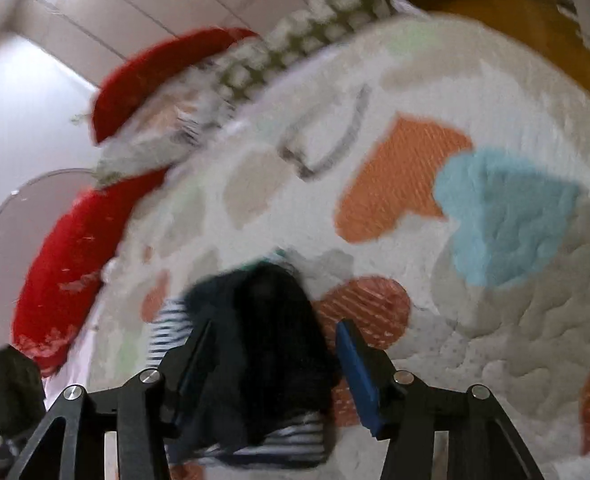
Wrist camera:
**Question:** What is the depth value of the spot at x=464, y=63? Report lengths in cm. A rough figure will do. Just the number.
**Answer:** 18

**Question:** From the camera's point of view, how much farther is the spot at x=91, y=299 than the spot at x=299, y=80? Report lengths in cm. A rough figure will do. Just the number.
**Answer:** 25

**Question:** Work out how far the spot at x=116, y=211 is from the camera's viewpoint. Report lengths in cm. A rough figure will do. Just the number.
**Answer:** 64

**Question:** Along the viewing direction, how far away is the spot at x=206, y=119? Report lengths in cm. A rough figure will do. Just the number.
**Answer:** 57

